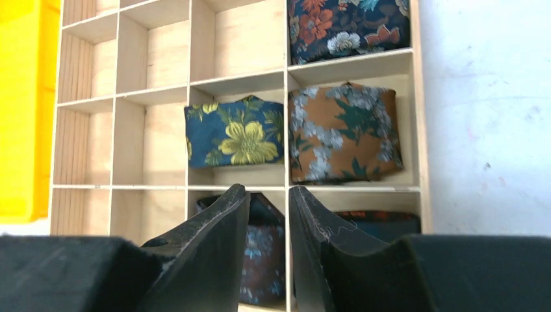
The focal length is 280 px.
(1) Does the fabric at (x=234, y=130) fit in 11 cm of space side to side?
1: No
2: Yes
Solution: 2
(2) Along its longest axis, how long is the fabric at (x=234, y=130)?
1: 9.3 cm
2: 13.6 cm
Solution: 1
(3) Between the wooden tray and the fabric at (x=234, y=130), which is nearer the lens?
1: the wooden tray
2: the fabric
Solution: 2
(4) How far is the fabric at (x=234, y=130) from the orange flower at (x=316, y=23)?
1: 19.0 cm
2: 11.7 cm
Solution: 2
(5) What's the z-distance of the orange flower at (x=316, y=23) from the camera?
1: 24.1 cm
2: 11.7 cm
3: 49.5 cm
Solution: 1
